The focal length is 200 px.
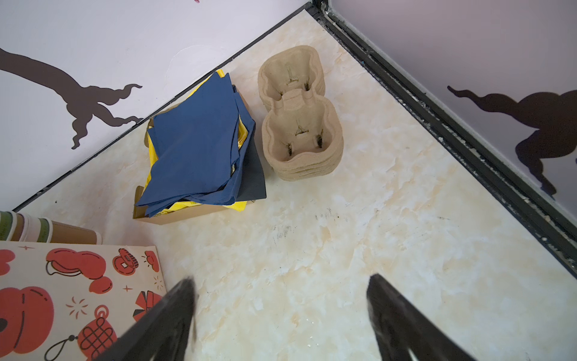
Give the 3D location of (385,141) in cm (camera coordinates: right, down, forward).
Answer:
(16.5, -4.4, 31.7)

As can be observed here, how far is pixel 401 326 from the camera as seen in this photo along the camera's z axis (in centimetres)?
6.9

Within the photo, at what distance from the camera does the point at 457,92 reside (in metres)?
0.315

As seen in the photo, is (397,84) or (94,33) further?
(94,33)

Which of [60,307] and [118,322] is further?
[118,322]

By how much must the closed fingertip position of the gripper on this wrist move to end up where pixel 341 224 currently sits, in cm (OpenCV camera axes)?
(9.0, 2.3, 20.2)

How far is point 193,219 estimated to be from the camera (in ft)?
1.239

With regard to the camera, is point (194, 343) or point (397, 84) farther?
point (397, 84)

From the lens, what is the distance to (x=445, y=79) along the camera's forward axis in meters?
0.324

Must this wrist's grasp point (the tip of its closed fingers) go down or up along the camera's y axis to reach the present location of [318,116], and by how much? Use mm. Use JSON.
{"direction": "up", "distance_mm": 127}

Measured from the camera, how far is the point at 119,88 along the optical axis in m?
0.496

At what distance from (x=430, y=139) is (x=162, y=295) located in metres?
0.478

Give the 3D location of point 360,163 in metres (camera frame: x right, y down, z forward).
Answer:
(0.125, -0.012, 0.318)

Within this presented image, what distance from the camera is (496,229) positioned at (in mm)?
241

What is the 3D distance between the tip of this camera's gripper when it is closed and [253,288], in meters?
0.240

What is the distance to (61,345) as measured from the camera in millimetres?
198

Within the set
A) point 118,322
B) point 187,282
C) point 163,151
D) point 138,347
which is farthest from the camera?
point 163,151

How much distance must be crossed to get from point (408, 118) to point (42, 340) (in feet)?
1.630

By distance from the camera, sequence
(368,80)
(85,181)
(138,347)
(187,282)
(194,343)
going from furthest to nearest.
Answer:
1. (85,181)
2. (368,80)
3. (194,343)
4. (187,282)
5. (138,347)

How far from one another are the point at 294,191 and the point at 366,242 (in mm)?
126

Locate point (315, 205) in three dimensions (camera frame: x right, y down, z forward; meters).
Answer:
(0.054, 0.049, 0.317)

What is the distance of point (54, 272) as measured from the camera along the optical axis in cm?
22.6

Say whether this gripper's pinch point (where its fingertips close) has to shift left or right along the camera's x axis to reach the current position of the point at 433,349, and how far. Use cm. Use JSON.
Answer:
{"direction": "right", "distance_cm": 4.3}

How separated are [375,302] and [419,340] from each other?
29mm

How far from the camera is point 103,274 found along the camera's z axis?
10.52 inches

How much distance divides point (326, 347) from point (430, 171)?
10.19 inches

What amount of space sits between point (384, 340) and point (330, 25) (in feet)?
1.823
